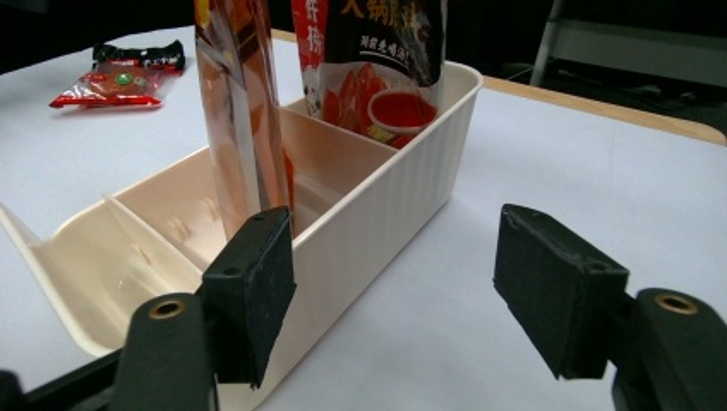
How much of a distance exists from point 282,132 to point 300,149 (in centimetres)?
2.0

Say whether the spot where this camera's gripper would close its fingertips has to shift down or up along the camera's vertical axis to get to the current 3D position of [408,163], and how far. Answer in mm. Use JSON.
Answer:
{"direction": "up", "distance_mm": 27}

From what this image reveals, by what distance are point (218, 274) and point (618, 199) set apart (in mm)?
303

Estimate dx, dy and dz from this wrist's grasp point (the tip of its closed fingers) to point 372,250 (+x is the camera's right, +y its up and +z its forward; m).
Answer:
(-0.004, -0.017, 0.081)

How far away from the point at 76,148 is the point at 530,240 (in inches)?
16.28

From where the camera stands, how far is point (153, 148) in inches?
13.66

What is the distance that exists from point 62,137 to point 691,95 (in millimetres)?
2198

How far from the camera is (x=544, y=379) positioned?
0.182 metres

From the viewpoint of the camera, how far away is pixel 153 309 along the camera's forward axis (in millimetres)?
65

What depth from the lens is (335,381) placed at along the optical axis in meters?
0.184

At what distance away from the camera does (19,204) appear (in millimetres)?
291

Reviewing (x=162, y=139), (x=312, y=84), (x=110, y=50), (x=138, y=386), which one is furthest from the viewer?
(x=110, y=50)

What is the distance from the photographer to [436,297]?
218 mm

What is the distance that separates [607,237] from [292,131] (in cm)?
23.2

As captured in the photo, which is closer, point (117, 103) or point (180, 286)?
point (180, 286)

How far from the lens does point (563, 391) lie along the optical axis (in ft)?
0.585

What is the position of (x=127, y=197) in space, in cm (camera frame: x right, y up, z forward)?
(-13.7, 0.4, 21.7)

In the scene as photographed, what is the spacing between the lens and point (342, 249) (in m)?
0.162

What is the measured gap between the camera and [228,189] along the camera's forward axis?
0.405 ft

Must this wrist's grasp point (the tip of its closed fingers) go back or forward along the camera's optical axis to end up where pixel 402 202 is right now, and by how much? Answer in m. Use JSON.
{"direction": "forward", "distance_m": 0.086}

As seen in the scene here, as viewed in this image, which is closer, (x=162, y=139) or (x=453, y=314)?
(x=453, y=314)

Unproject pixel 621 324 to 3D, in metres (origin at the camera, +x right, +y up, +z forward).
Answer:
(0.046, -0.021, 0.065)

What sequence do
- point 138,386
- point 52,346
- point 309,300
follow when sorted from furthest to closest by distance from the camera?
1. point 52,346
2. point 309,300
3. point 138,386

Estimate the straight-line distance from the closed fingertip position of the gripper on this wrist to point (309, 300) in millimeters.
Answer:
67

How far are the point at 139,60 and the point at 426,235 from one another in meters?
0.463

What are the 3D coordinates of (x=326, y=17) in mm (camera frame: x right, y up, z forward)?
(-23, 118, 233)

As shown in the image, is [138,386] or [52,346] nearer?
[138,386]
